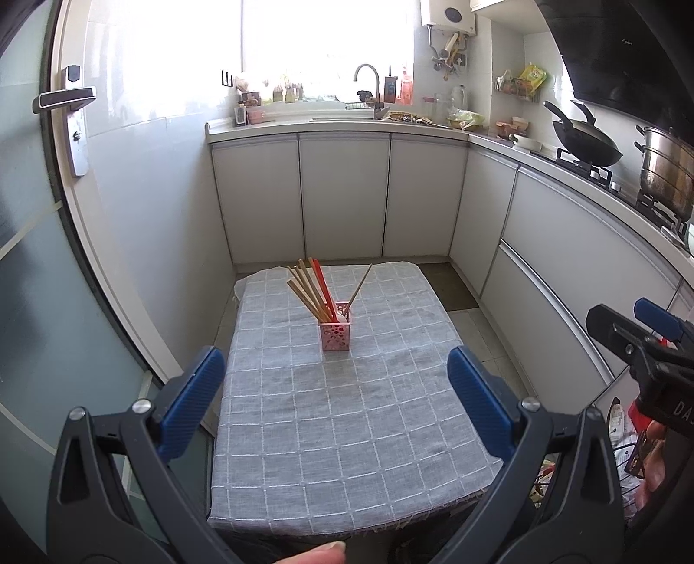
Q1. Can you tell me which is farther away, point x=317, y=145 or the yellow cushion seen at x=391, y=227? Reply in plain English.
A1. I don't see the yellow cushion anywhere in the frame.

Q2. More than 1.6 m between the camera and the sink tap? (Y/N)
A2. N

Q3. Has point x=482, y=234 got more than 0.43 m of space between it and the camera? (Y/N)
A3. Y

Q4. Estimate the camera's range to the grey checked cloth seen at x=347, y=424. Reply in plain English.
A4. From the look of it, the grey checked cloth seen at x=347, y=424 is 0.464 m from the camera.

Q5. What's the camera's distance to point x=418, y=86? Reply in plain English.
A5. In camera coordinates, point x=418, y=86 has a depth of 1.292 m.

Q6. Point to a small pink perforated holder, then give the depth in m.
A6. x=335, y=331, 0.586 m

